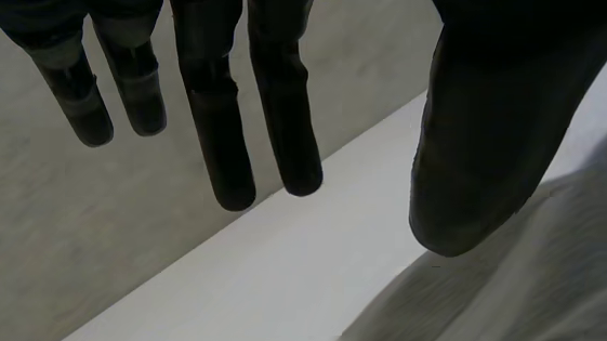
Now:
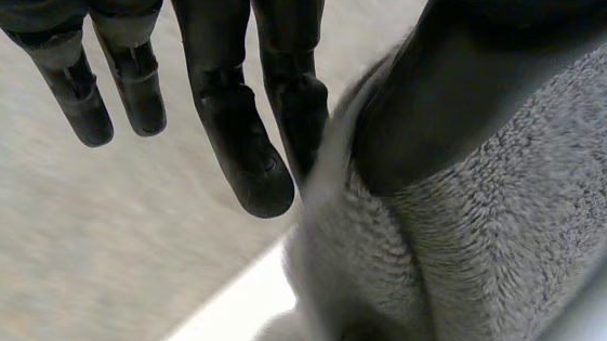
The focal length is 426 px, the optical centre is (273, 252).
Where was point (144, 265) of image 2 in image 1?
[115, 221]
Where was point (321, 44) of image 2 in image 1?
[304, 27]
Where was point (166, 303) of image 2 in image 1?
[133, 258]
